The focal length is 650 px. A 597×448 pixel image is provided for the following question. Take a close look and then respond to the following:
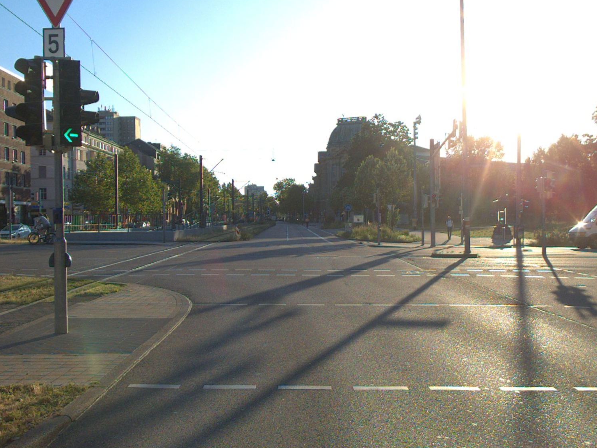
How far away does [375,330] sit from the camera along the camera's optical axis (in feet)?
29.8

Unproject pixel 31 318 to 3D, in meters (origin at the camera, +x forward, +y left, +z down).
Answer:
(10.12, 4.14, 1.40)

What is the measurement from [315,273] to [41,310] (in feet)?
29.0

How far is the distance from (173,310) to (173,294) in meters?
2.21

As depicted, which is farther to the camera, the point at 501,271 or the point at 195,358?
the point at 501,271

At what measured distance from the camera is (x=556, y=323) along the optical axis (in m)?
9.77

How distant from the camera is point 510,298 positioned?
42.2 ft

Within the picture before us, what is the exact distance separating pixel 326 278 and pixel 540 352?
9.84 m

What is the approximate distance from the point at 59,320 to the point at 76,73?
369cm

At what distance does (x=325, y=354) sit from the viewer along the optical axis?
24.5 ft

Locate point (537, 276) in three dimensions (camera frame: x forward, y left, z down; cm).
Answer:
(1762, -656, 138)

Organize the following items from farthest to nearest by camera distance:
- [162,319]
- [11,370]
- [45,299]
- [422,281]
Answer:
[422,281]
[45,299]
[162,319]
[11,370]

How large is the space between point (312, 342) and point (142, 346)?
6.83 feet

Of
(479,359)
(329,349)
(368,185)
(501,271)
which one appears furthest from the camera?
(368,185)

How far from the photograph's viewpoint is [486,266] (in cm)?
2097

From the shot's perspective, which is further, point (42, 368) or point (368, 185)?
point (368, 185)

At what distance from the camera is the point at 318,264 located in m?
22.0

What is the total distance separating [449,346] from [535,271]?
12.7 metres

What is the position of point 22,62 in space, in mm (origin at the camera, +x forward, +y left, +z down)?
(8480, 3599, -2010)

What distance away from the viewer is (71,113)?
27.6 feet

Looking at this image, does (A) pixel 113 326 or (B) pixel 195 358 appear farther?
(A) pixel 113 326

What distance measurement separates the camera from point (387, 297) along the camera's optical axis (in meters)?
12.8

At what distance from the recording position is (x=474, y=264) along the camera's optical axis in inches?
866
